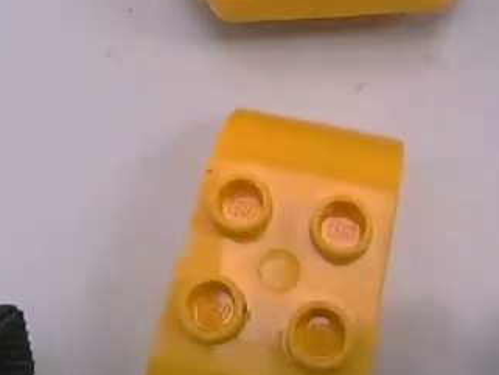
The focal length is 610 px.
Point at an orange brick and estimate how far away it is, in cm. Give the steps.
Location: (275, 269)
Opposite edges: (173, 281), (377, 324)
Apparent span = sqrt((377 - 173)**2 + (324 - 281)**2) = 208 px
Physical span ~ 3.1 cm
Distance from the camera = focal length * physical span / apparent span = 610 * 3.1 / 208 = 9.1 cm
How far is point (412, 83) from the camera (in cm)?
12.9
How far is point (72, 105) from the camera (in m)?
0.131
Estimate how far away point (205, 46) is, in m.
0.136
